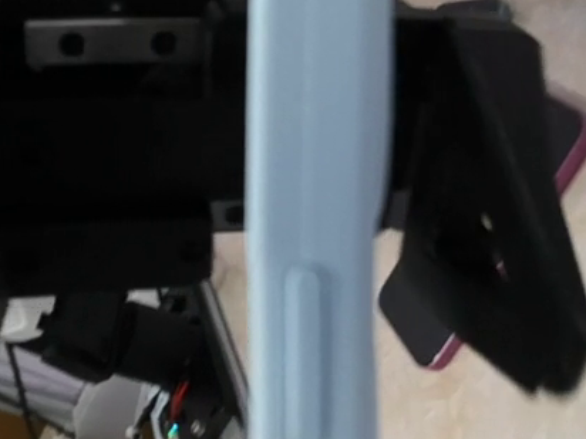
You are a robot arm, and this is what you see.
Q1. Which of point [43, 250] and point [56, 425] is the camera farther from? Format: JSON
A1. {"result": "point [56, 425]"}

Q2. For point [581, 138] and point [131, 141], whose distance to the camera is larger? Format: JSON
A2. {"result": "point [581, 138]"}

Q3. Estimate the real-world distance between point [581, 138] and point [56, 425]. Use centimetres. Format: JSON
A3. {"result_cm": 68.4}

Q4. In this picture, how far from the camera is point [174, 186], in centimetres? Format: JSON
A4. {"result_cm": 16.6}

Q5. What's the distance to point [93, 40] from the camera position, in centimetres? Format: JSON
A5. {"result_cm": 15.0}

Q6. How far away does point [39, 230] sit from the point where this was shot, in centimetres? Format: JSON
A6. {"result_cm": 15.2}

